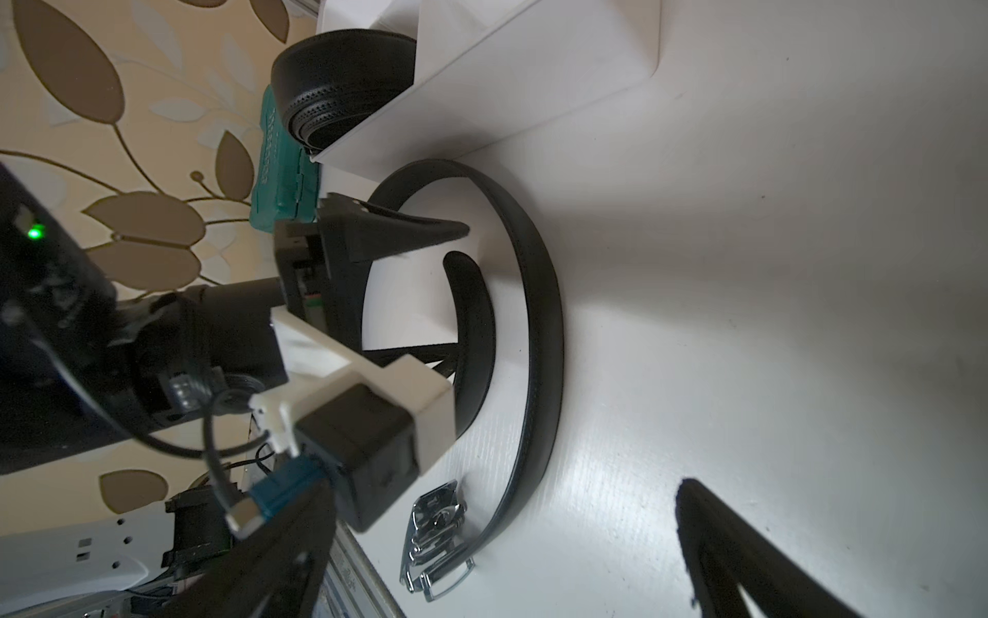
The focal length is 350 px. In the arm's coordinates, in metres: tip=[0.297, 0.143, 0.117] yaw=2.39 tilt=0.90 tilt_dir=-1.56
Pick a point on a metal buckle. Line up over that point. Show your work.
Metal buckle: pixel (436, 539)
Spot straight below the gripper: (643, 435)
Gap right in the picture: about -0.152 m
Gap up in the picture: about -0.088 m
Picture right, in the arm's axes = (cos(yaw), sin(yaw)) = (cos(2.39), sin(2.39)) = (-0.731, 0.683)
Picture up, in the arm's axes = (-sin(yaw), cos(yaw)) = (-0.683, -0.731)
Move = gap right * picture right + gap up * picture up = -0.152 * (-0.731, 0.683) + (-0.088) * (-0.683, -0.731) = (0.171, -0.039) m
New position = tip + move = (0.297, 0.143) + (0.171, -0.039) = (0.468, 0.104) m
Distance to move = sqrt(0.171^2 + (-0.039)^2) = 0.175 m
Lined up before the move (within 0.02 m)? 0.175 >= 0.02, so no
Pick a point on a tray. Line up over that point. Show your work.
Tray: pixel (508, 86)
Spot straight below the gripper: (643, 435)
Gap right in the picture: about -0.053 m
Gap up in the picture: about 0.186 m
Picture right, in the arm's axes = (cos(yaw), sin(yaw)) = (cos(2.39), sin(2.39)) = (-0.731, 0.683)
Picture up, in the arm's axes = (-sin(yaw), cos(yaw)) = (-0.683, -0.731)
Move = gap right * picture right + gap up * picture up = -0.053 * (-0.731, 0.683) + 0.186 * (-0.683, -0.731) = (-0.088, -0.172) m
New position = tip + move = (0.297, 0.143) + (-0.088, -0.172) = (0.209, -0.029) m
Distance to move = sqrt((-0.088)^2 + (-0.172)^2) = 0.193 m
Lined up before the move (within 0.02 m)? 0.193 >= 0.02, so no
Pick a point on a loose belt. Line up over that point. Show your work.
Loose belt: pixel (546, 299)
Spot straight below the gripper: (643, 435)
Gap right in the picture: about -0.047 m
Gap up in the picture: about 0.070 m
Picture right, in the arm's axes = (cos(yaw), sin(yaw)) = (cos(2.39), sin(2.39)) = (-0.731, 0.683)
Picture up, in the arm's axes = (-sin(yaw), cos(yaw)) = (-0.683, -0.731)
Move = gap right * picture right + gap up * picture up = -0.047 * (-0.731, 0.683) + 0.070 * (-0.683, -0.731) = (-0.013, -0.083) m
New position = tip + move = (0.297, 0.143) + (-0.013, -0.083) = (0.284, 0.060) m
Distance to move = sqrt((-0.013)^2 + (-0.083)^2) = 0.084 m
Lined up before the move (within 0.02 m)? 0.084 >= 0.02, so no
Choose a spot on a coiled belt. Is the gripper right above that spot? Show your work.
Coiled belt: pixel (343, 75)
Spot straight below the gripper: (643, 435)
Gap right in the picture: about -0.184 m
Gap up in the picture: about 0.237 m
Picture right, in the arm's axes = (cos(yaw), sin(yaw)) = (cos(2.39), sin(2.39)) = (-0.731, 0.683)
Picture up, in the arm's axes = (-sin(yaw), cos(yaw)) = (-0.683, -0.731)
Move = gap right * picture right + gap up * picture up = -0.184 * (-0.731, 0.683) + 0.237 * (-0.683, -0.731) = (-0.027, -0.299) m
New position = tip + move = (0.297, 0.143) + (-0.027, -0.299) = (0.270, -0.156) m
Distance to move = sqrt((-0.027)^2 + (-0.299)^2) = 0.300 m
Lined up (within 0.02 m)? 0.300 >= 0.02, so no
